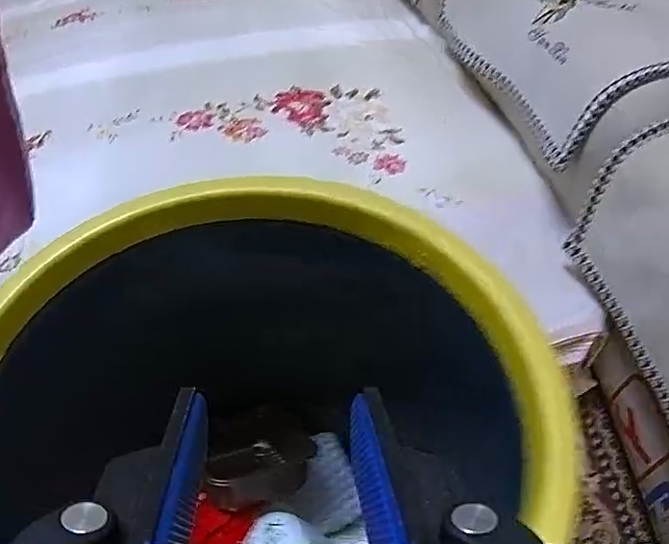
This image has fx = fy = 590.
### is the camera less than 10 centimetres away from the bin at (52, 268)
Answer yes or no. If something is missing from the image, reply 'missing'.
no

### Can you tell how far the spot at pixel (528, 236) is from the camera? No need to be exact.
89 centimetres

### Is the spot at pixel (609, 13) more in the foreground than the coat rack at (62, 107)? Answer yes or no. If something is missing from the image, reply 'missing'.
missing

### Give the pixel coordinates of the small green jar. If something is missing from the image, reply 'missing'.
missing

